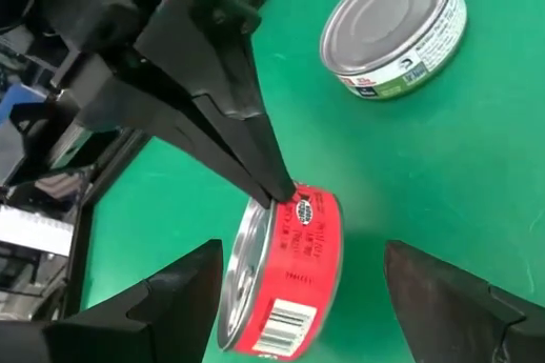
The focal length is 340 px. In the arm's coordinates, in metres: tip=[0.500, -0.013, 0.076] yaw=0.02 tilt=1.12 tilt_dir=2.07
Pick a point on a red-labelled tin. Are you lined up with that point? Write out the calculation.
Red-labelled tin: pixel (295, 276)
Going straight down, the gripper lands at: (415, 300)
Gap right in the image ≈ -0.014 m
Gap up in the image ≈ -0.002 m
Image right, in the arm's axes = (cos(yaw), sin(yaw)) = (cos(0.02), sin(0.02)) = (1.000, 0.020)
Image up, in the arm's axes = (-sin(yaw), cos(yaw)) = (-0.020, 1.000)
Move = gap right × image right + gap up × image up = -0.014 × (1.000, 0.020) + (-0.002) × (-0.020, 1.000) = (-0.014, -0.002) m
Goal = tip + move = (0.500, -0.013) + (-0.014, -0.002) = (0.486, -0.015) m
Distance to move = √((-0.014)² + (-0.002)²) = 0.014 m
Lined up (within 0.02 m)? 0.014 < 0.02, so yes
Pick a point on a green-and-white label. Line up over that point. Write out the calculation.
Green-and-white label: pixel (415, 68)
Going straight down, the gripper lands at: (415, 300)
Gap right in the image ≈ 0.036 m
Gap up in the image ≈ 0.118 m
Image right, in the arm's axes = (cos(yaw), sin(yaw)) = (cos(0.02), sin(0.02)) = (1.000, 0.020)
Image up, in the arm's axes = (-sin(yaw), cos(yaw)) = (-0.020, 1.000)
Move = gap right × image right + gap up × image up = 0.036 × (1.000, 0.020) + 0.118 × (-0.020, 1.000) = (0.034, 0.119) m
Goal = tip + move = (0.500, -0.013) + (0.034, 0.119) = (0.534, 0.106) m
Distance to move = √(0.034² + 0.119²) = 0.124 m
Already lined up (within 0.02 m)? 0.124 ≥ 0.02, so no
